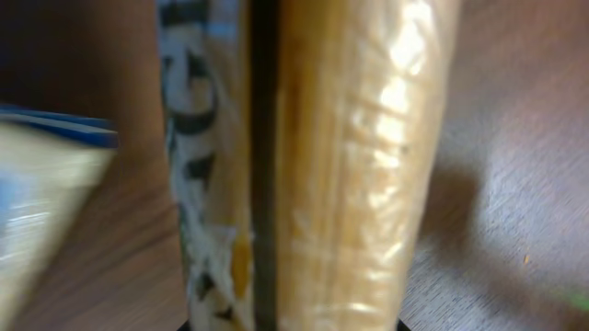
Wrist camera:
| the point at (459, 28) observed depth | 22 cm |
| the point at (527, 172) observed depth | 23 cm |
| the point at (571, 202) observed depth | 25 cm |
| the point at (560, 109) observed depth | 24 cm |
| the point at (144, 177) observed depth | 16 cm |
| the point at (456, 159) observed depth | 21 cm |
